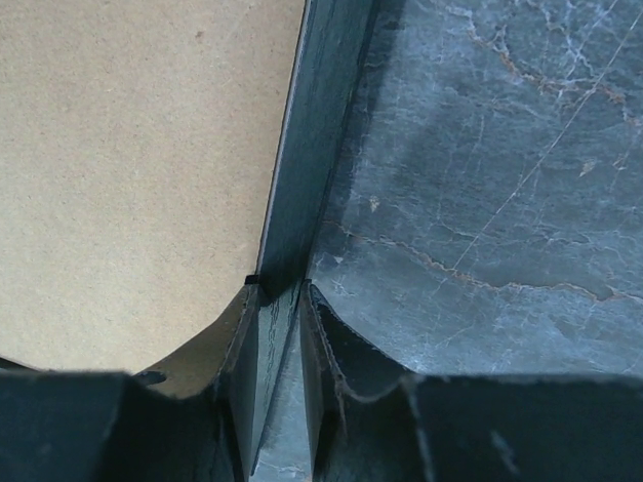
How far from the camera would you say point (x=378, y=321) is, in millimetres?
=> 163 mm
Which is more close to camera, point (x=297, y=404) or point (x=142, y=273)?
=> point (x=142, y=273)
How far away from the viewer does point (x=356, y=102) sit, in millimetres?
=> 126 mm
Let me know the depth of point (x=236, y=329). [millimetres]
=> 100 mm
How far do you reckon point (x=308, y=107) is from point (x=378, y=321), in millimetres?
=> 81 mm
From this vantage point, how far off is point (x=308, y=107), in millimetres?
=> 122 mm
